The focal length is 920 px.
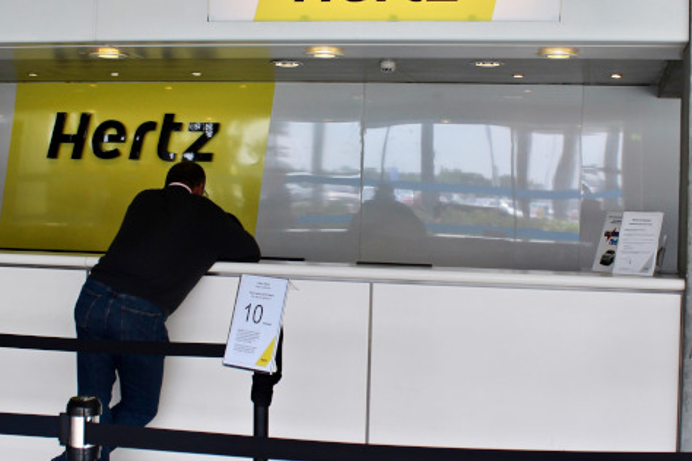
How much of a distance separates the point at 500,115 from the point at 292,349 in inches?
109

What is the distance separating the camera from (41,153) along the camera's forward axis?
6701 mm

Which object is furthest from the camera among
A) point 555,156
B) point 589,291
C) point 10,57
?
point 555,156

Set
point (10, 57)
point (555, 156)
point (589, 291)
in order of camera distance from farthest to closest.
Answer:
point (555, 156), point (10, 57), point (589, 291)

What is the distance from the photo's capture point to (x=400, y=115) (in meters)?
6.11

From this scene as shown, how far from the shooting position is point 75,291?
406 cm

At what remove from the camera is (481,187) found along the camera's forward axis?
600cm

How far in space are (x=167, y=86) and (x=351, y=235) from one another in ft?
5.47

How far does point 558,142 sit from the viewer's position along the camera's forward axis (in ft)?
19.4

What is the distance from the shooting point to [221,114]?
20.9 feet

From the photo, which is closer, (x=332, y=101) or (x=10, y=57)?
(x=10, y=57)

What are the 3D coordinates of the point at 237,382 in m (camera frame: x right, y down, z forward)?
(-0.45, 0.63, 3.87)

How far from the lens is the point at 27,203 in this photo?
6707mm

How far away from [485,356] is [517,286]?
0.31 metres

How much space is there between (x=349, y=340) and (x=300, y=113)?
9.14ft

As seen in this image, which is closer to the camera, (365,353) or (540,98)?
(365,353)

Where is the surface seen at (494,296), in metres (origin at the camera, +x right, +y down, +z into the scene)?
(0.59, 0.27, 3.68)

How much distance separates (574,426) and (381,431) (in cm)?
77

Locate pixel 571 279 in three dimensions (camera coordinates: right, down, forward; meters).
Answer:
(0.90, 0.20, 3.65)

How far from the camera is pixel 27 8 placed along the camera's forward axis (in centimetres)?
433

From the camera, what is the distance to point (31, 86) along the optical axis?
6.72m

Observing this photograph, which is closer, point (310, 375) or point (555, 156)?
point (310, 375)

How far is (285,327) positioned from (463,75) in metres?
2.37
